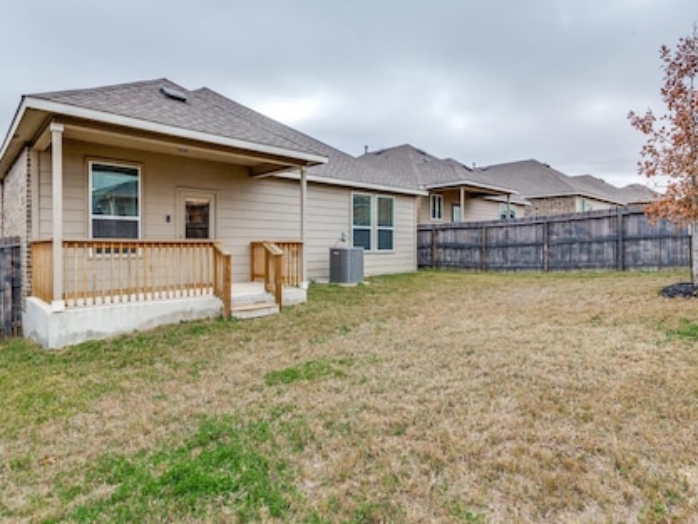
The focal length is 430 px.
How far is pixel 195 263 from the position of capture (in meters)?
7.70

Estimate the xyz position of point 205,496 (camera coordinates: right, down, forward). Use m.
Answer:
(-0.78, 1.28, 2.46)

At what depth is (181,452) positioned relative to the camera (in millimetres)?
2958

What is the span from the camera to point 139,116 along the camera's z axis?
21.1ft

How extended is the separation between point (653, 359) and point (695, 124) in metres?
4.89

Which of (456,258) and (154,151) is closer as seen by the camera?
(154,151)

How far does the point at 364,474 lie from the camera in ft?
8.36

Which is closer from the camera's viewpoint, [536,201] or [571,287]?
[571,287]

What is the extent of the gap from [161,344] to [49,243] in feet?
7.30

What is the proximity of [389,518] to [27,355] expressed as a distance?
5.57 meters

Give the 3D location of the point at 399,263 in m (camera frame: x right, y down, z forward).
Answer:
(1.67, 0.03, 13.85)

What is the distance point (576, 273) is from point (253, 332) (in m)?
9.09

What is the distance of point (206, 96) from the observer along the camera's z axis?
971 cm

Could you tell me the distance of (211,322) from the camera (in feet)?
23.2

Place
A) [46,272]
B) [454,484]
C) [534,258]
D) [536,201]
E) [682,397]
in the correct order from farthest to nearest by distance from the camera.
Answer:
[536,201] → [534,258] → [46,272] → [682,397] → [454,484]

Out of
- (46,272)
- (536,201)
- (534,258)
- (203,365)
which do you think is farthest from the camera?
(536,201)

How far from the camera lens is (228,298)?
728 cm

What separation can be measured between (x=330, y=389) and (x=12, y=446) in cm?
233

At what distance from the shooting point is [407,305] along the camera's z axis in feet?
26.2

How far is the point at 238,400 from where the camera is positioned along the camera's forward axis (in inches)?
151

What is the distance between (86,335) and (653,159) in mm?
9253

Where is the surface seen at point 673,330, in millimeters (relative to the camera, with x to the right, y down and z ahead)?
(3807, 799, 4824)
